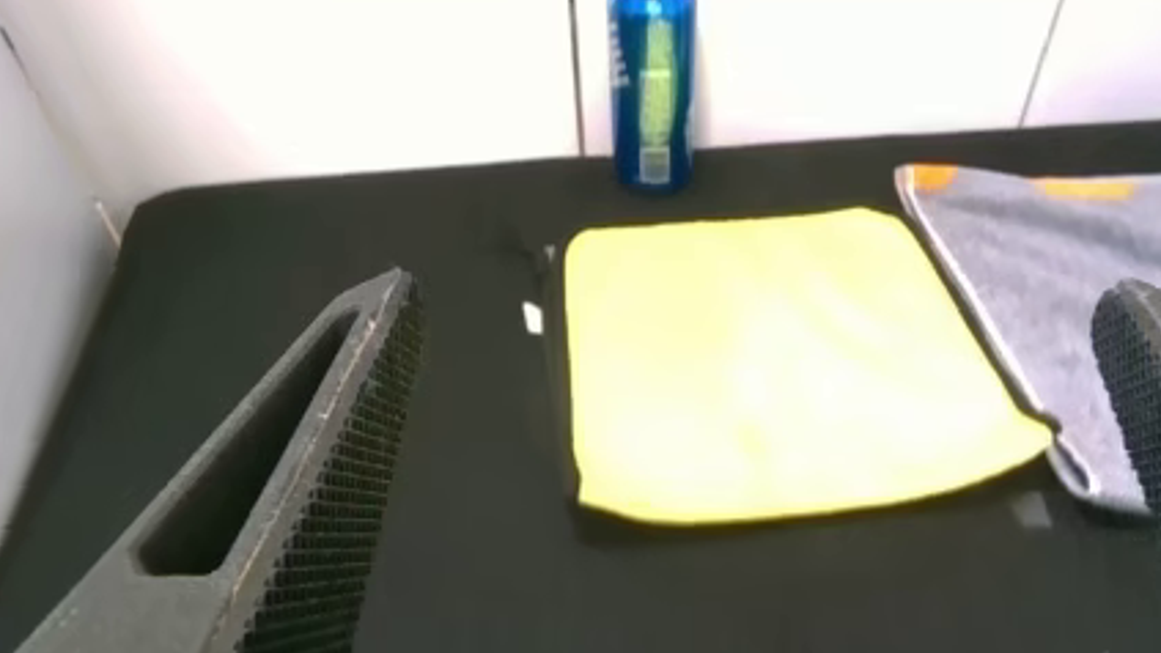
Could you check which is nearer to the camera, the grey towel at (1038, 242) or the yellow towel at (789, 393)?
The yellow towel.

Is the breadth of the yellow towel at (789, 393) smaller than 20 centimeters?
No.

